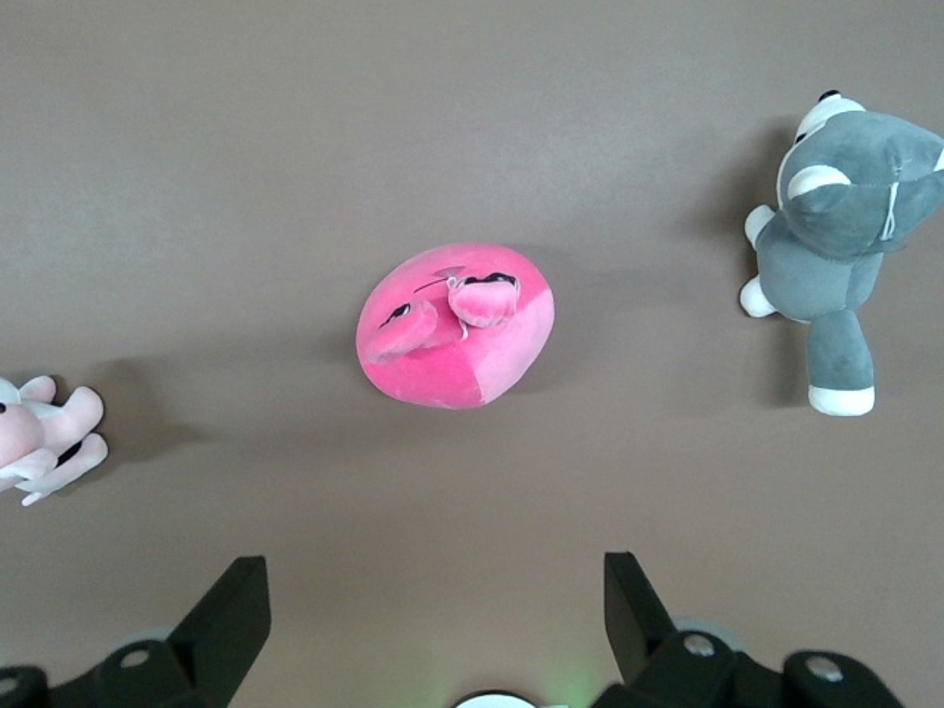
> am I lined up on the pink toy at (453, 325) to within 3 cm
no
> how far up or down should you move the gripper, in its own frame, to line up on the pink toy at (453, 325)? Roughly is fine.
5 cm up
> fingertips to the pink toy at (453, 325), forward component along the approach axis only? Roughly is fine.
29 cm
